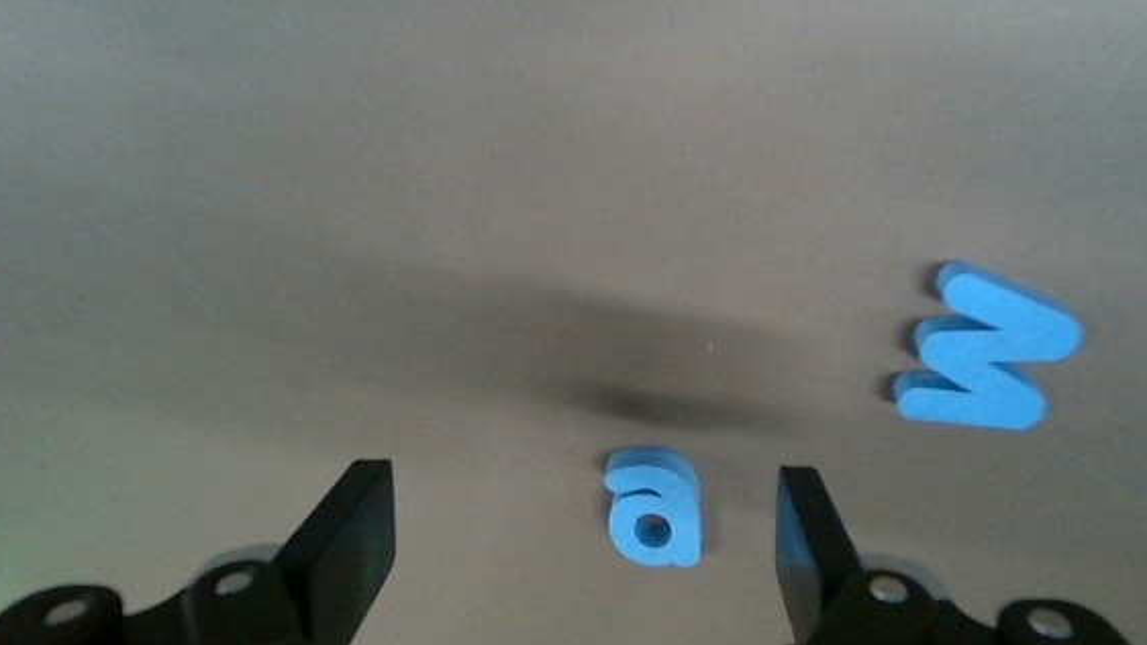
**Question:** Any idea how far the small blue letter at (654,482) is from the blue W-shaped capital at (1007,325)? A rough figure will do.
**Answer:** 4in

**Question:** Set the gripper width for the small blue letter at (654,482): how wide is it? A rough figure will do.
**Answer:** 1in

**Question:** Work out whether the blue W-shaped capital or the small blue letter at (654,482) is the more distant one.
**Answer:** the small blue letter

